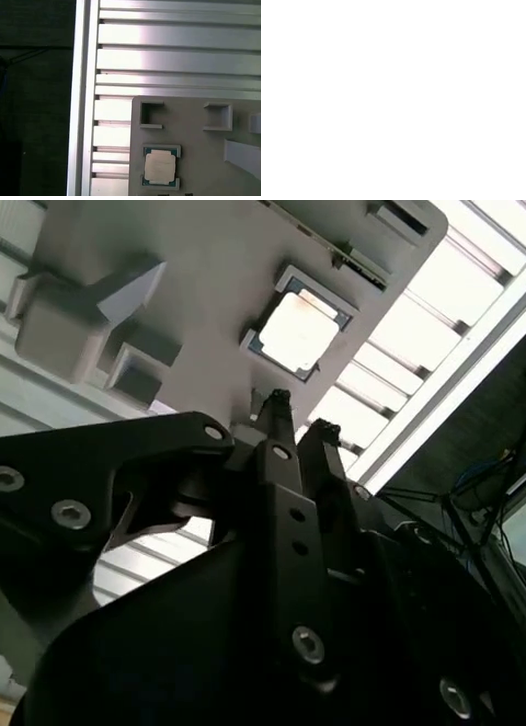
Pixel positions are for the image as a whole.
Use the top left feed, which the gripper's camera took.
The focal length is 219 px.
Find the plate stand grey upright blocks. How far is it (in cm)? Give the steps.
Position in the image: (260, 162)
Edge pixels: (254, 177), (260, 147)
Span in the image = √((260 − 254)² + (177 − 147)²) = 31 px
Physical span ≈ 2.8 cm
Depth = focal length × physical span / span in the image = 219 × 2.8 / 31 = 19.8 cm
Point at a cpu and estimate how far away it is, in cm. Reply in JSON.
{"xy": [161, 167], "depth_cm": 31.2}
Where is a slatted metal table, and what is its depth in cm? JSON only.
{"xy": [198, 61], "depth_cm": 33.8}
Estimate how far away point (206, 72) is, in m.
0.34
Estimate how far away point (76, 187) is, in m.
0.33
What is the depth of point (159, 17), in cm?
34.0
